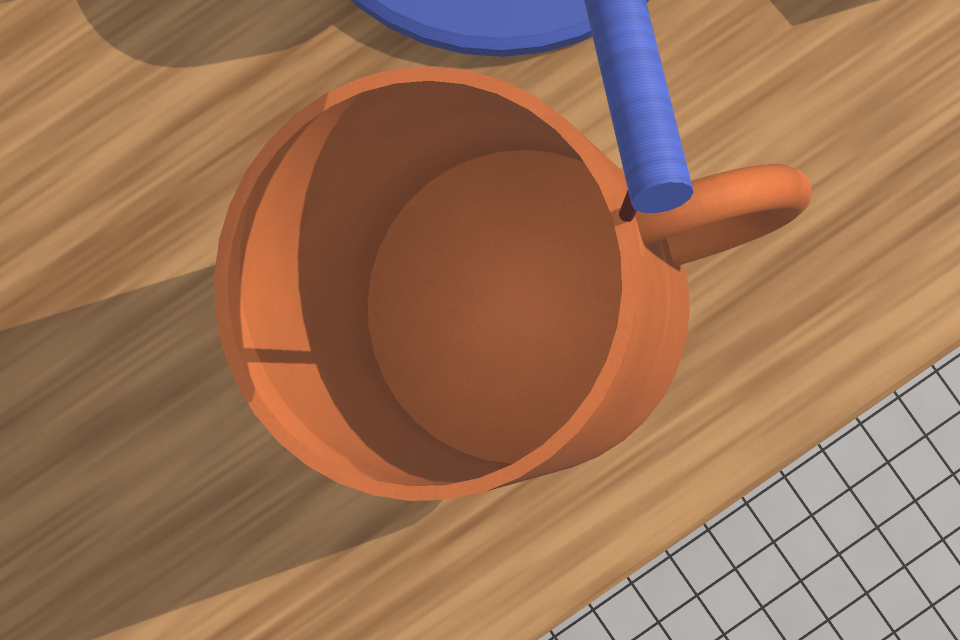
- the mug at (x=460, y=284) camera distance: 477 millimetres
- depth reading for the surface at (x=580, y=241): 471 millimetres
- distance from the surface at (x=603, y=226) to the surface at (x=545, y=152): 25 millimetres
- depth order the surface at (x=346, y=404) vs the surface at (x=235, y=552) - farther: the surface at (x=235, y=552)
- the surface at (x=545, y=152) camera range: 474 millimetres
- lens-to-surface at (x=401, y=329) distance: 480 millimetres
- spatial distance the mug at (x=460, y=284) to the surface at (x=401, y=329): 20 millimetres
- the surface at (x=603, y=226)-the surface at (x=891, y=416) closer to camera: the surface at (x=603, y=226)
